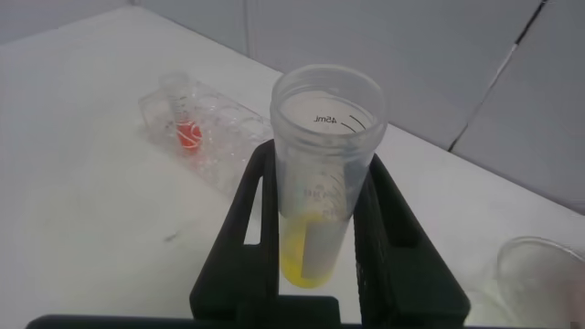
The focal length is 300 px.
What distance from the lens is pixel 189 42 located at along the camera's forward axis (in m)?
0.615

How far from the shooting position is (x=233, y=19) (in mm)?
550

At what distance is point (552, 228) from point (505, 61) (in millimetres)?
206

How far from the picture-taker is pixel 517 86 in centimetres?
33.0

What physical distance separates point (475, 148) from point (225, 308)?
0.436 m

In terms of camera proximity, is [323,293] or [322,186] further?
[323,293]

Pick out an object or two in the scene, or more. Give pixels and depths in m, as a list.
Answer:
- yellow tube [319,210]: 0.105 m

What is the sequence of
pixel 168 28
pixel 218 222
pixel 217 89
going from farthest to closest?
1. pixel 168 28
2. pixel 217 89
3. pixel 218 222

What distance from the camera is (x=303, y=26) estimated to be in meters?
0.464

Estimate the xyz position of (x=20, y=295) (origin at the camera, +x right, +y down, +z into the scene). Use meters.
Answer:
(-0.263, 0.124, 0.286)

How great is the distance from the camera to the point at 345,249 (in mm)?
331

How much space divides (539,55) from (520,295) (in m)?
0.247

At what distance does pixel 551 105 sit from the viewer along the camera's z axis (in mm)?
321

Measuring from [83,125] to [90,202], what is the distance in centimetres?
15.3

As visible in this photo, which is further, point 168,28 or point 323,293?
point 168,28

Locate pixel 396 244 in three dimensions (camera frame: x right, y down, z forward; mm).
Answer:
(30, 22, 84)

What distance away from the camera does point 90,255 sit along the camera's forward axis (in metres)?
0.314

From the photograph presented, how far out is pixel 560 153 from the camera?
34.2cm
